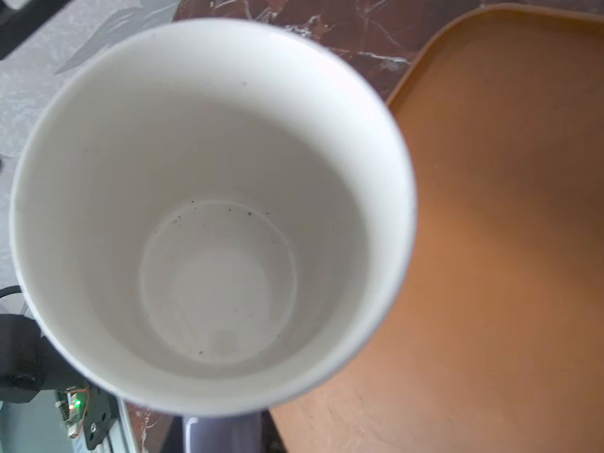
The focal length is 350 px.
Depth reading at the surface at (391,292) (centimeters)? Digits only.
7.2

How far off is the surface at (43,439) from whoever took this picture (centimeters)? Digits only.
47.4

Camera distance of the surface at (581,419) (centimeters)? Digits only.
18.8

Depth reading at the surface at (534,27) (centimeters)? Digits only.
23.0

What's the camera depth reading for the surface at (554,149) (centimeters)? Digits only.
21.5

the depth at the surface at (6,388) (centimeters)? Digits only.
32.3

